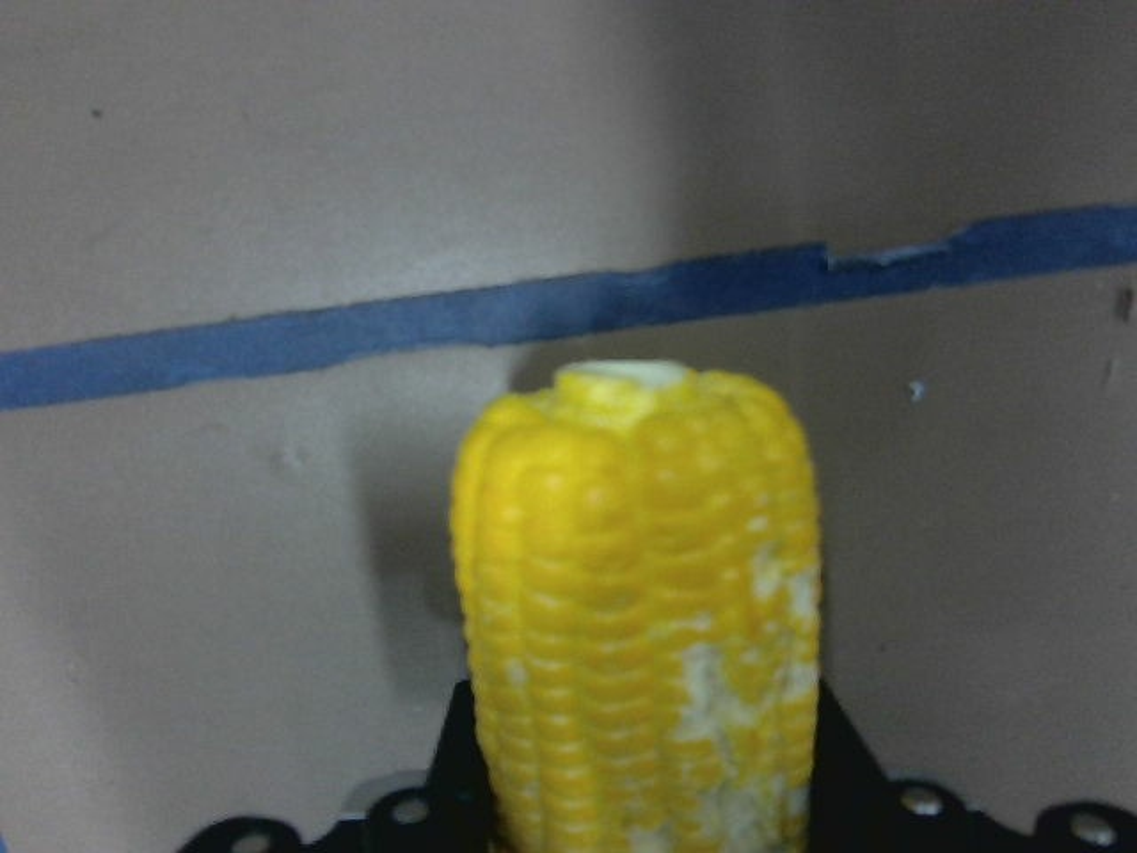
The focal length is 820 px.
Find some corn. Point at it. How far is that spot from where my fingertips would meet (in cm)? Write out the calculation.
Where the fingertips would meet: pixel (637, 725), depth ≈ 16.0 cm
Corn: pixel (633, 519), depth ≈ 9.6 cm
Ahead = object depth − fingertip depth = 9.6 − 16.0 = -6.4 cm
Right of the fingertips ≈ -0.5 cm
Down from the fingertips ≈ -4.7 cm
Total distance = √(ahead² + right² + down²) = √((-6.4)² + (-0.5)² + (-4.7)²) = 8.0 cm
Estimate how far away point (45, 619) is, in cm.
15.4
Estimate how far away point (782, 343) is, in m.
0.138
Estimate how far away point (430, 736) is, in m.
0.160
